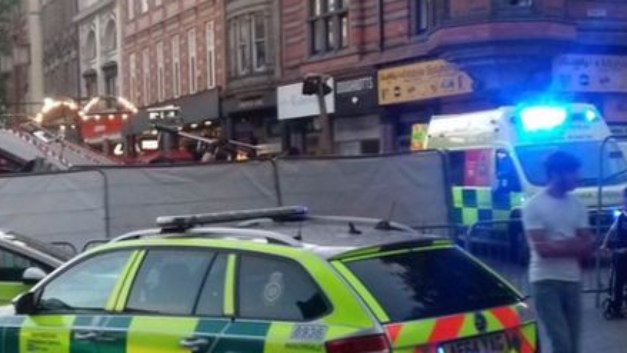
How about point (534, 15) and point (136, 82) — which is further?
point (136, 82)

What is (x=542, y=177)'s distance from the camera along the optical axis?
2101 centimetres

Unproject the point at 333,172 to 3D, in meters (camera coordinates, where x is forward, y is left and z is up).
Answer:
(17.37, -0.25, 0.05)

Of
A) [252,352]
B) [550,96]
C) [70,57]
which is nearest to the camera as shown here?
[252,352]

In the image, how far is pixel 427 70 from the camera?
33.3m

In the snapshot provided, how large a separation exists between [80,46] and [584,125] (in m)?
44.9

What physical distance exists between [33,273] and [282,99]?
29.7 metres

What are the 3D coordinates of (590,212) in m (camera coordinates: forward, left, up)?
(18.80, -3.70, -0.48)

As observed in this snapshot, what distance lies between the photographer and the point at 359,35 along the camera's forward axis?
36195 millimetres

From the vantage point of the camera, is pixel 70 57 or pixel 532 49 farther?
pixel 70 57

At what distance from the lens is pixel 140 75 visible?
53.9m

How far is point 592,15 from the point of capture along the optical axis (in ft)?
106

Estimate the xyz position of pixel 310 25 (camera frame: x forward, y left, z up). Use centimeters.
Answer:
(3834, 9, 422)

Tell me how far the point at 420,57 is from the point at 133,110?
23.3 feet

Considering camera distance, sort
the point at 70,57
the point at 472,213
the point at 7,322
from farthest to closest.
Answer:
1. the point at 70,57
2. the point at 472,213
3. the point at 7,322

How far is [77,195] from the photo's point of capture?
16628 mm

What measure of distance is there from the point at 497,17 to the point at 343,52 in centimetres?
664

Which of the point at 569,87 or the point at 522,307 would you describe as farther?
the point at 569,87

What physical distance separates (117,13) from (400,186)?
41.3 m

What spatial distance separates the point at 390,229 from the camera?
8.42 m

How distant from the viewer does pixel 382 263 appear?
768cm

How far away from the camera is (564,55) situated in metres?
32.0

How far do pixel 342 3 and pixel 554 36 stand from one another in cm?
748
